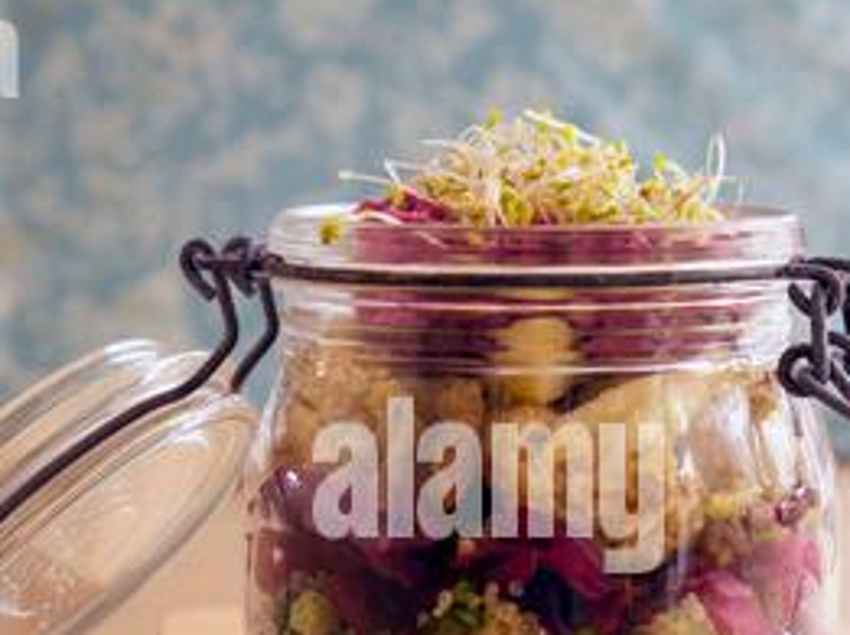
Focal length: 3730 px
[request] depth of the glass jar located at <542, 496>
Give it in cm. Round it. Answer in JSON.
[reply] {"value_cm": 66}
